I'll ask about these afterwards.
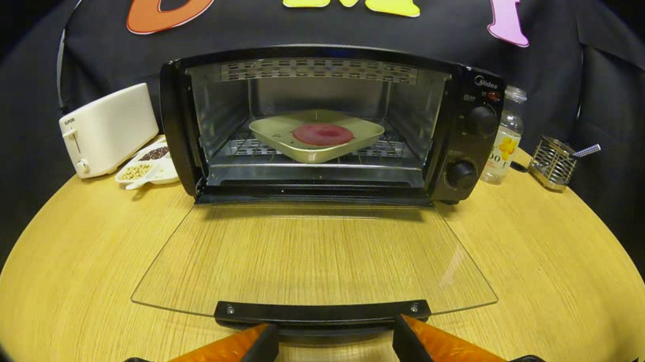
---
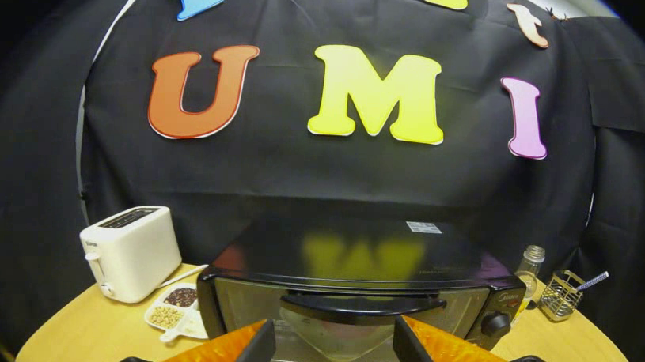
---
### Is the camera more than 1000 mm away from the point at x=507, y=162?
Nope.

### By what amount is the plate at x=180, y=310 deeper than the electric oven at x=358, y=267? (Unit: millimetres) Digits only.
100

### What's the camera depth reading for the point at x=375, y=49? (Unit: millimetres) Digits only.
530

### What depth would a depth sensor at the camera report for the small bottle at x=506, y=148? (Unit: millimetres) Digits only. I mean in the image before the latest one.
300

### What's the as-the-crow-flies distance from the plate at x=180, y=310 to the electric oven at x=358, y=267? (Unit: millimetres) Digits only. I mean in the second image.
315

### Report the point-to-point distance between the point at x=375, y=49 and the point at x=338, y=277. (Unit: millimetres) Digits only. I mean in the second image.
580

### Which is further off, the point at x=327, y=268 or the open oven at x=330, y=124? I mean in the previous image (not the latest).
open oven at x=330, y=124

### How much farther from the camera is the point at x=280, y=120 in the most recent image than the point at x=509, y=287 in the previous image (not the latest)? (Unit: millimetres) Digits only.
360

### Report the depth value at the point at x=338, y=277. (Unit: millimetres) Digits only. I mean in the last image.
192

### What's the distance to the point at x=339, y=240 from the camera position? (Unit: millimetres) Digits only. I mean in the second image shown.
276

